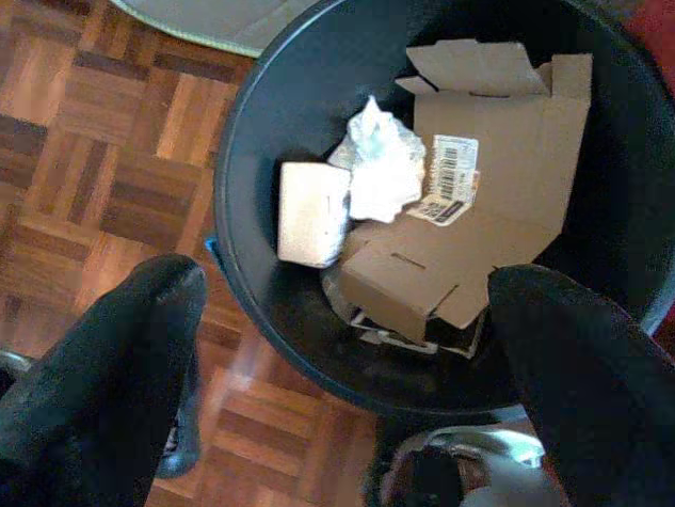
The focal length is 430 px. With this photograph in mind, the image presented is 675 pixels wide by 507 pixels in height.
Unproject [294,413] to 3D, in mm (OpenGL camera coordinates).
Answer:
(-55, -206, -554)

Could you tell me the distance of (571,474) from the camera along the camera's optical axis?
73mm

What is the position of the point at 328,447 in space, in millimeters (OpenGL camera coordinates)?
(-11, -246, -546)

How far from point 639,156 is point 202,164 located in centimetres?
50.7

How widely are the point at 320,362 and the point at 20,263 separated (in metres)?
0.563

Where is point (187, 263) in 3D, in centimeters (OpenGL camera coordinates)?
(-3.3, -0.2, -9.3)

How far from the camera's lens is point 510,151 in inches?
13.91

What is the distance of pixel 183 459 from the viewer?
541 mm

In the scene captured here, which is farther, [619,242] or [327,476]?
[327,476]

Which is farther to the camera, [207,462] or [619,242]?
[207,462]

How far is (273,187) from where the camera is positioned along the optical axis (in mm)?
361

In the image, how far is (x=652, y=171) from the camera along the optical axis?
0.875 ft

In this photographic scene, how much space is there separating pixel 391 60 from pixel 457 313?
21.5 cm

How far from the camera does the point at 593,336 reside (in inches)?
2.66

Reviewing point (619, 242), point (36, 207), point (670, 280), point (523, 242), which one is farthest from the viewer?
point (36, 207)

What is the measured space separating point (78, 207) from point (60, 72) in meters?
0.212

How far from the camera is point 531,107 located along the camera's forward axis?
0.329 meters

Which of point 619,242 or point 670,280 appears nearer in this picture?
point 670,280

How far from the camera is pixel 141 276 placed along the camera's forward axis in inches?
3.20

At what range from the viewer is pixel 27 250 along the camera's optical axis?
0.625 metres

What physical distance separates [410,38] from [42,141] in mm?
582

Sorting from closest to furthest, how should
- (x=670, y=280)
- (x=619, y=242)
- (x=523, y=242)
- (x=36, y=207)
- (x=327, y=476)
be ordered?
1. (x=670, y=280)
2. (x=619, y=242)
3. (x=523, y=242)
4. (x=327, y=476)
5. (x=36, y=207)
